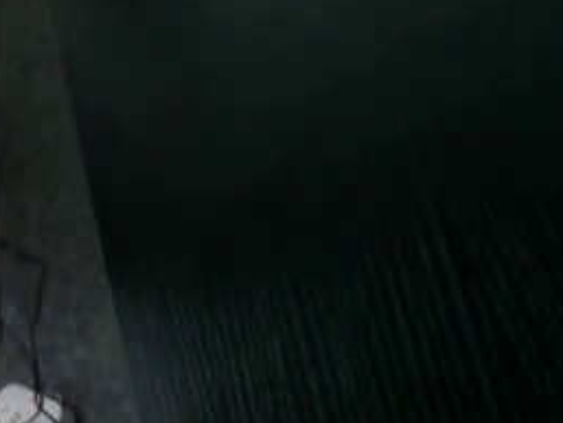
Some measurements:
From the lens, the spot at pixel (557,77) is about 49.2 cm away.
The spot at pixel (268,248) lies at roughly 50.1 cm from the camera.
Of the spot at pixel (437,332) and the spot at pixel (268,36), the one nearer the lens is the spot at pixel (437,332).
The distance from the camera to the spot at pixel (108,235) is 53.0 cm.
The scene depth at the spot at pixel (255,235) is 50.6 cm.
The range from the camera to the spot at pixel (196,163) is 53.1 cm.
distance from the spot at pixel (557,77) to the spot at pixel (108,235) is roughly 18.5 cm
